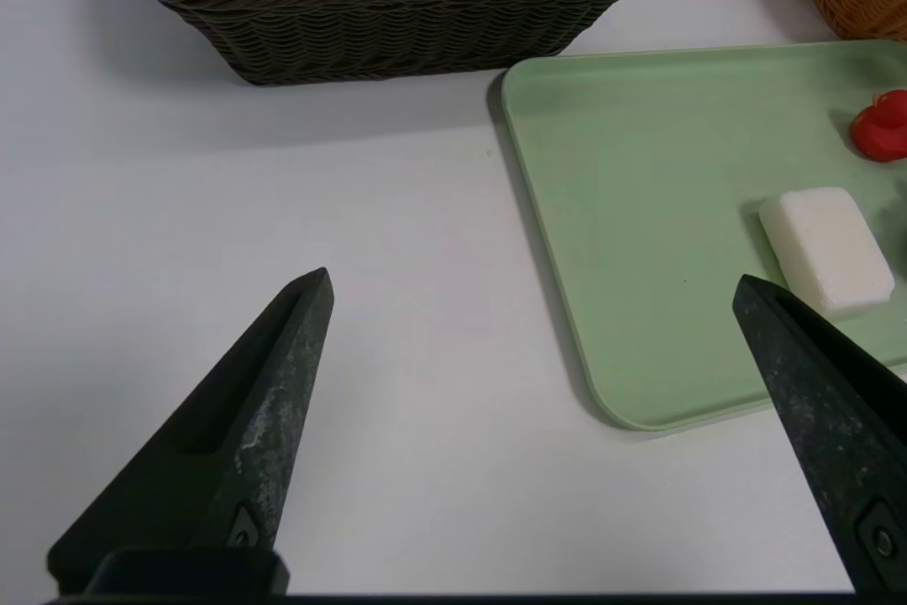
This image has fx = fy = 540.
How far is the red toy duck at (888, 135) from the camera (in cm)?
40.3
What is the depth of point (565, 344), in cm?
31.7
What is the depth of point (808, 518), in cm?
29.9
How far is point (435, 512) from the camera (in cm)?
27.1
